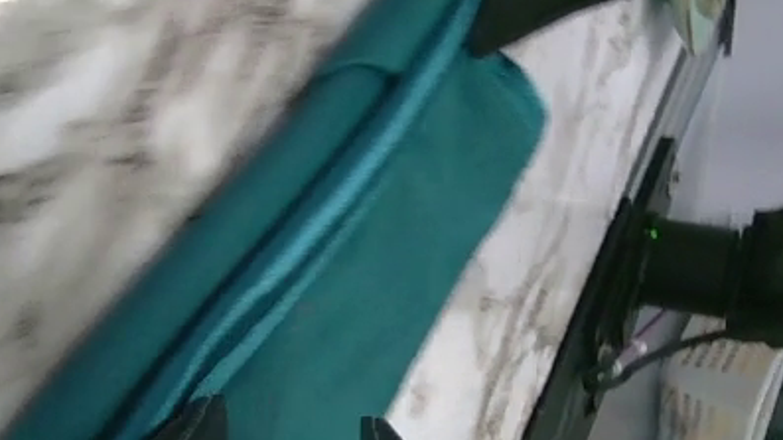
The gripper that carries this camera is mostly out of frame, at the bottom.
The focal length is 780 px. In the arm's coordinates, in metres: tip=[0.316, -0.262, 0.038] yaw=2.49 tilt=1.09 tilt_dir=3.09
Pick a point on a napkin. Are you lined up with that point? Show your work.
Napkin: at (355, 267)
Where the gripper would land if it went straight down: (194, 404)
Gap right in the image ≈ 0.051 m
Gap up in the image ≈ 0.019 m
Image right, in the arm's axes = (cos(yaw), sin(yaw)) = (cos(2.49), sin(2.49)) = (-0.795, 0.606)
Image up, in the arm's axes = (-sin(yaw), cos(yaw)) = (-0.606, -0.795)
Move = gap right * image right + gap up * image up = 0.051 * (-0.795, 0.606) + 0.019 * (-0.606, -0.795) = (-0.052, 0.016) m
New position = tip + move = (0.316, -0.262) + (-0.052, 0.016) = (0.264, -0.246) m
Length of the move = sqrt((-0.052)^2 + 0.016^2) = 0.054 m
Lined up (within 0.02 m)? 0.054 >= 0.02, so no
